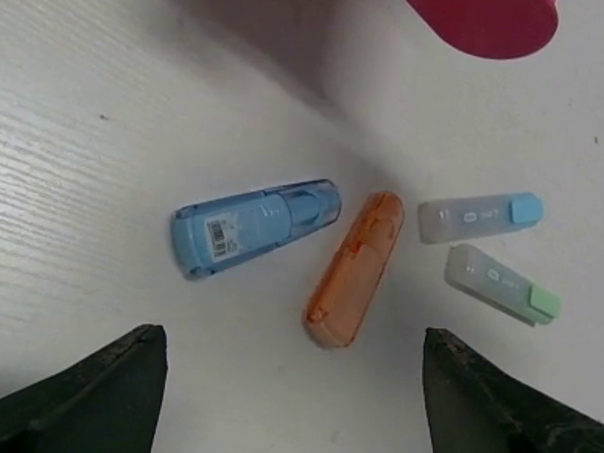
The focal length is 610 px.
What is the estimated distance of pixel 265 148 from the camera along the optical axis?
0.868ft

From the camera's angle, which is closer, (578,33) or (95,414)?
(95,414)

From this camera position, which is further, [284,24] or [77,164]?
[284,24]

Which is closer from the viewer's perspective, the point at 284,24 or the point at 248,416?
the point at 248,416

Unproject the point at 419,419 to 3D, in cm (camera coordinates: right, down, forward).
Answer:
(6.4, 10.5, 32.5)

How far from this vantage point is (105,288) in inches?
8.28

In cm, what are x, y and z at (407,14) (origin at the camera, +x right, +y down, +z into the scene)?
(5.8, -11.5, 34.2)

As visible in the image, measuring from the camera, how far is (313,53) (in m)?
0.29

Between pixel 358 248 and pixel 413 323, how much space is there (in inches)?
2.67

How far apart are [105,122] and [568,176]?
382 millimetres

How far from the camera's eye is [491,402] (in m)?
0.09

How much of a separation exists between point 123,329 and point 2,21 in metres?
0.11

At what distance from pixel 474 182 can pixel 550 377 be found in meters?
0.17

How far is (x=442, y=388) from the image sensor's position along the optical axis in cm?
12.1

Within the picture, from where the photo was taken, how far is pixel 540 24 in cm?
22.9

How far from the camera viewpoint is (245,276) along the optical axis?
0.25m

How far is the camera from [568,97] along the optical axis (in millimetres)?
486

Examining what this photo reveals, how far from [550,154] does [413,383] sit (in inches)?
9.04

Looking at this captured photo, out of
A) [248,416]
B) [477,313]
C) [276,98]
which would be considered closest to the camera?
[248,416]

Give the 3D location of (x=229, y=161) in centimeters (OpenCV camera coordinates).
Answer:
(-2.9, -2.6, 25.1)

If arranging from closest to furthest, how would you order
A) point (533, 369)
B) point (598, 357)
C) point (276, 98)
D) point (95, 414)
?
point (95, 414) → point (276, 98) → point (533, 369) → point (598, 357)

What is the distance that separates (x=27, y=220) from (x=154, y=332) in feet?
0.26

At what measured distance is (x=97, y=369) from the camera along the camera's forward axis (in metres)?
0.11
